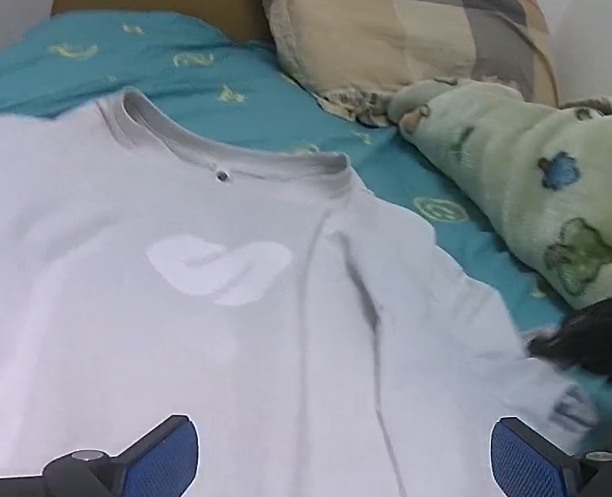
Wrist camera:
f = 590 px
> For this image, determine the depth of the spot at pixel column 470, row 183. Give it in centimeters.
That's 71.8 cm.
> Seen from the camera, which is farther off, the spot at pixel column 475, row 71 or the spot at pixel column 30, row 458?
It's the spot at pixel column 475, row 71.
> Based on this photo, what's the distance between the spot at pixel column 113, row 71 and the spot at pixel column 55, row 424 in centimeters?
Roughly 54.7 cm.
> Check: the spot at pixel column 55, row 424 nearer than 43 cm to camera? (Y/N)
Y
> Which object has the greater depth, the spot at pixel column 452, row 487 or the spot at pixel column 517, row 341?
It's the spot at pixel column 517, row 341.
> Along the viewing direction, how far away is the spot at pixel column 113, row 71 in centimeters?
It's about 68.5 cm away.
